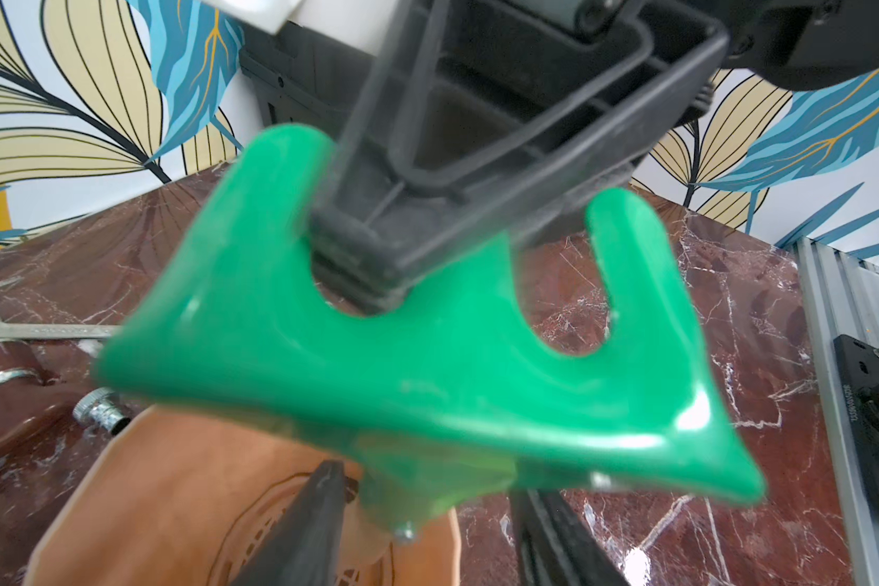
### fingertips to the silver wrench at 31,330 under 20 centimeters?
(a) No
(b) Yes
a

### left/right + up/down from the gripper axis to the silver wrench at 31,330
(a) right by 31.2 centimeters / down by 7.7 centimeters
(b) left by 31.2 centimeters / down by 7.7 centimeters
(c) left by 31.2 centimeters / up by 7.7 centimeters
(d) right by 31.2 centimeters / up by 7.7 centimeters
b

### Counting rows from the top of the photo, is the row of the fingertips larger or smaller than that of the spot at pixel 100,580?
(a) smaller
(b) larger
a

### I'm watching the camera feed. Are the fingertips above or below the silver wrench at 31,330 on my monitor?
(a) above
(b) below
b

